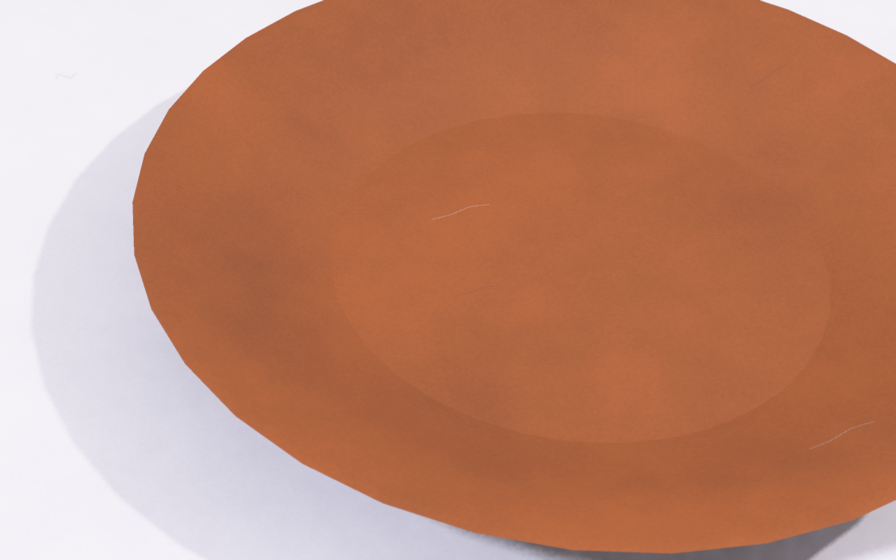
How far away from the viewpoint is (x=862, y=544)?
12.94 inches

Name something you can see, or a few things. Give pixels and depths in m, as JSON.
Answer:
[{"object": "plate", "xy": [545, 262], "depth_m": 0.384}]

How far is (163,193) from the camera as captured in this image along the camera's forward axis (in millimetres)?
369

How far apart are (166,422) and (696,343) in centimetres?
12.2

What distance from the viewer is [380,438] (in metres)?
0.325

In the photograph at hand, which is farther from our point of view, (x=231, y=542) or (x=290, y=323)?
(x=290, y=323)

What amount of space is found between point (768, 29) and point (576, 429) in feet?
0.494

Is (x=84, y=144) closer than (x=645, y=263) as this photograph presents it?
No

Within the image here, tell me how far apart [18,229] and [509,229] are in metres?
0.122

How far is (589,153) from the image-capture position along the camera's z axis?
418 millimetres

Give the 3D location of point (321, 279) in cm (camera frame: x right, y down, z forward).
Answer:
(-3.0, 0.0, 37.4)

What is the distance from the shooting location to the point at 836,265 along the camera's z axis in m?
0.387

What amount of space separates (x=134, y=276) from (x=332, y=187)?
5.5 cm

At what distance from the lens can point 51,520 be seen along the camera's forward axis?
12.73 inches

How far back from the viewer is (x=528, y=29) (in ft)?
1.451

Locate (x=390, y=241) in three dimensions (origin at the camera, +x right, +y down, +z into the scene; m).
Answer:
(-0.014, -0.010, 0.388)

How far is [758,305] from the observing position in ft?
1.235
